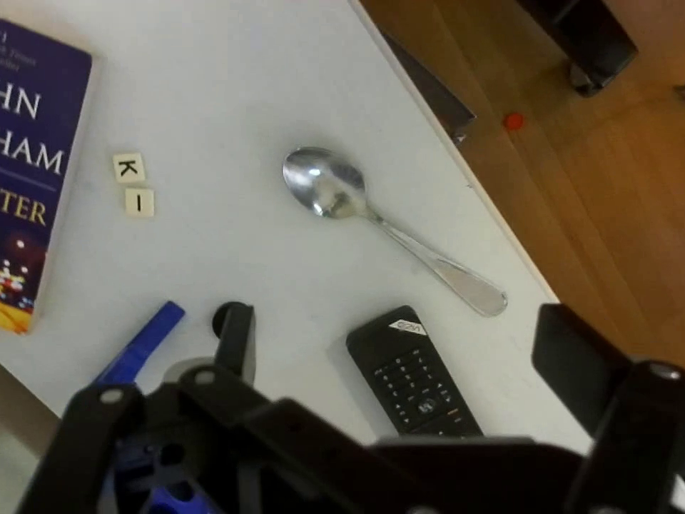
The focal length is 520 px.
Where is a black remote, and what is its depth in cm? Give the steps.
Location: (389, 345)
Edges: (380, 403), (445, 367)
Apparent size = √((445 − 380)² + (403 − 367)²) = 74 px
Physical size ≈ 5.4 cm
Distance = focal length × physical size ÷ apparent size = 520 × 5.4 ÷ 74 = 37.9 cm
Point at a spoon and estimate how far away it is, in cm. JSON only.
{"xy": [326, 184], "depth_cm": 33.1}
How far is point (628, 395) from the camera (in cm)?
10.2
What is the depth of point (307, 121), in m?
0.344
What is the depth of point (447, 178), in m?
0.354
